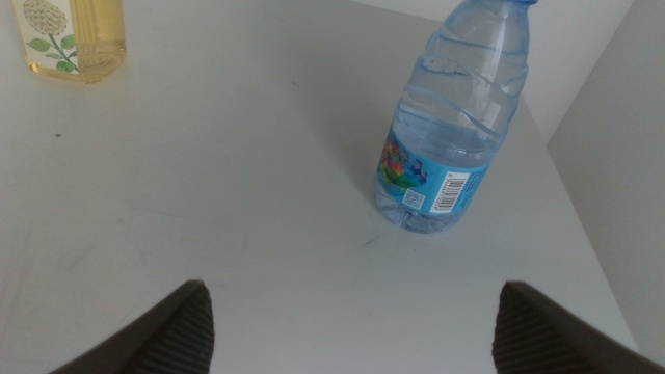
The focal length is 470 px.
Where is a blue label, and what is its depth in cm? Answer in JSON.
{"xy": [430, 186], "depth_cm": 27.3}
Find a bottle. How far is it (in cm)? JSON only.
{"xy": [458, 102], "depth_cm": 25.0}
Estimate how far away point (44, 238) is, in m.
0.248
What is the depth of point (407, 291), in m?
0.271
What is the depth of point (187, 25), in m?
0.449
